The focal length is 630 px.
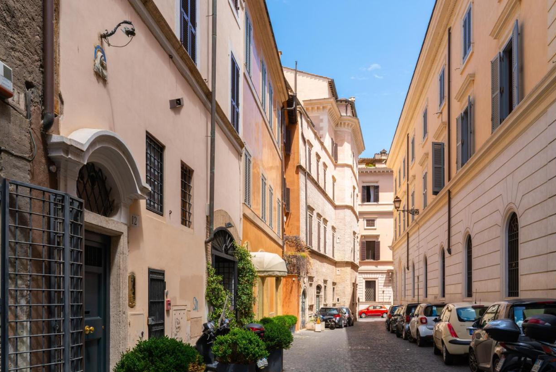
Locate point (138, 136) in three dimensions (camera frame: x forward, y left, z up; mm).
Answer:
(9238, 2023, 719)

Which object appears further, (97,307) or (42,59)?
(97,307)

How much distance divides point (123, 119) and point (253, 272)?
936 centimetres

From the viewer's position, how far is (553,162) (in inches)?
497

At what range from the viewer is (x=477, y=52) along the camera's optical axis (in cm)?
2015

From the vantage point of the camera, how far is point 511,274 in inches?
643

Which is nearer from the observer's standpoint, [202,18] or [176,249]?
[176,249]

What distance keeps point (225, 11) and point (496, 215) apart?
29.8 feet

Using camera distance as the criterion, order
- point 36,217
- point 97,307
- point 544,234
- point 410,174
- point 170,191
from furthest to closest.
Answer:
point 410,174 → point 544,234 → point 170,191 → point 97,307 → point 36,217

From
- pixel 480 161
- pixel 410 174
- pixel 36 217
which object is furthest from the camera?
pixel 410 174

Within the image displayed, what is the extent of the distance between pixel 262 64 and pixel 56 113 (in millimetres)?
17360

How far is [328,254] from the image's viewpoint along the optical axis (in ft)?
148

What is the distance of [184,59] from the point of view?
11.5 metres

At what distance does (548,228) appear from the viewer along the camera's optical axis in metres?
12.8

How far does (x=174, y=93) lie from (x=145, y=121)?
1665 mm

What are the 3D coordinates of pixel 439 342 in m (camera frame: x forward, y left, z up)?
(16.73, -4.25, -4.12)

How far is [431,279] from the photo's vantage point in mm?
30065

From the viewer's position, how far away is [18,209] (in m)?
5.50

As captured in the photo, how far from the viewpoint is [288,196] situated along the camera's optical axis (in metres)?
34.2

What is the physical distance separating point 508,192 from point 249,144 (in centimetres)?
791

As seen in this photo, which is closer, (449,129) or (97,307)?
(97,307)

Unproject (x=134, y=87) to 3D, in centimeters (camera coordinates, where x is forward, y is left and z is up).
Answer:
(906, 205, 140)

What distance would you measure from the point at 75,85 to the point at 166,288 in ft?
14.7
